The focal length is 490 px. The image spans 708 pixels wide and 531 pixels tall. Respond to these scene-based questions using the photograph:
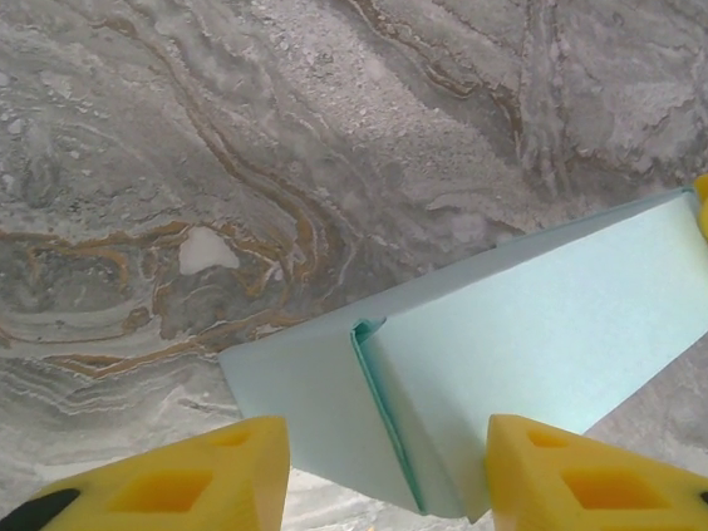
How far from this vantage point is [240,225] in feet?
0.64

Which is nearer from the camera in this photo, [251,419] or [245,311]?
[251,419]

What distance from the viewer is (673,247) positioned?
0.15 metres

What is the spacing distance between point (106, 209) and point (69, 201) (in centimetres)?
1.1

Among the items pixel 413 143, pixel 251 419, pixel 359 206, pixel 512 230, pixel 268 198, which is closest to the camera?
pixel 251 419

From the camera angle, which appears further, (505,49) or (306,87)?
(505,49)

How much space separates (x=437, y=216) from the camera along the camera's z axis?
24.5cm

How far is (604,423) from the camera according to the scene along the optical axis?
0.901ft

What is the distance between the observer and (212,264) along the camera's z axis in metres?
0.19

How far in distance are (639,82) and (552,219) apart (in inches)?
7.00

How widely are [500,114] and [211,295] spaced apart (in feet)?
0.64

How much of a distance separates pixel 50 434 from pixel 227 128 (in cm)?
12.4

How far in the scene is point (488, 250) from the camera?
0.26 meters

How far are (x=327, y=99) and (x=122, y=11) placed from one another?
0.285 ft

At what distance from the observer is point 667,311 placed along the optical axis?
5.56 inches

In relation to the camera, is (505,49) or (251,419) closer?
(251,419)

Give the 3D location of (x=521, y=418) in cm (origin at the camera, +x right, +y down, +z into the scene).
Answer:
(2.9, 2.7, 8.5)

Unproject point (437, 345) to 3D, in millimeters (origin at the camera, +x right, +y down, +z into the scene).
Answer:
(17, 16, 101)

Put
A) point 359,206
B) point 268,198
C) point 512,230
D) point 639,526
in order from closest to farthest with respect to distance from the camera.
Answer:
point 639,526, point 268,198, point 359,206, point 512,230

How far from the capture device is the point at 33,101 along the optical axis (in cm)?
16.9

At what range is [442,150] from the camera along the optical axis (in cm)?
25.5

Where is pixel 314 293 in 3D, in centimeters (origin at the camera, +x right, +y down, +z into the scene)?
(-1.6, 1.1, 20.5)

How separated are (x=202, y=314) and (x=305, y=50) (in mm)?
129
